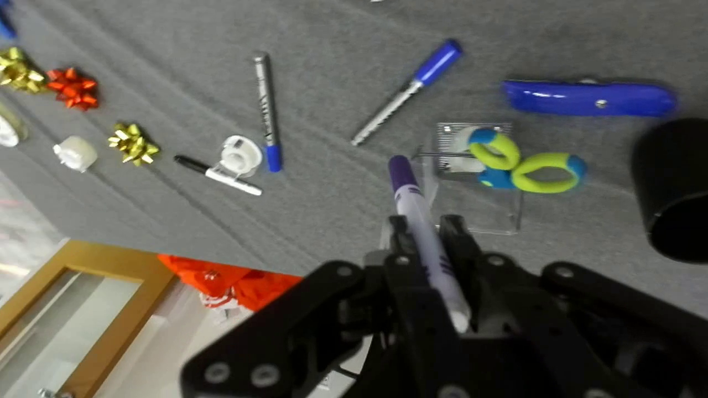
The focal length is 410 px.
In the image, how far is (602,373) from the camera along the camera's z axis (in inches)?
2.92

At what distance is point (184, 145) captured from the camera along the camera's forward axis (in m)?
0.603

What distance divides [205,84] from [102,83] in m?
0.175

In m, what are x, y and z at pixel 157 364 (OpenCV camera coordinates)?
(-0.980, 0.813, 2.025)

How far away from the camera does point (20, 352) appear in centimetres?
223.9

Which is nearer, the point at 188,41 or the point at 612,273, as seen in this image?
the point at 188,41

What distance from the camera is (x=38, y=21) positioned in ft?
1.708

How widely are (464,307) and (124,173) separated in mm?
727

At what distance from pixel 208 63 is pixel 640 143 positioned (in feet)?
1.524

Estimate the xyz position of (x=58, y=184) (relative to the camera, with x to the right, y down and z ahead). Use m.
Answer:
(-0.589, -0.032, 0.809)

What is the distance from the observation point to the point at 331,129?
19.62 inches

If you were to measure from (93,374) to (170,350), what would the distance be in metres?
0.352

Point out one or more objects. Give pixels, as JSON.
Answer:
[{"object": "purple cap", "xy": [401, 172]}]

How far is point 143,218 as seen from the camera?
798 mm

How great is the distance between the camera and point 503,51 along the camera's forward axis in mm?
374

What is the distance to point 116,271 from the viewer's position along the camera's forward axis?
2.325 metres

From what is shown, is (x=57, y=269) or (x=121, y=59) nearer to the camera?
(x=121, y=59)

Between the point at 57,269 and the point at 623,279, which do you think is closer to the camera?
the point at 623,279
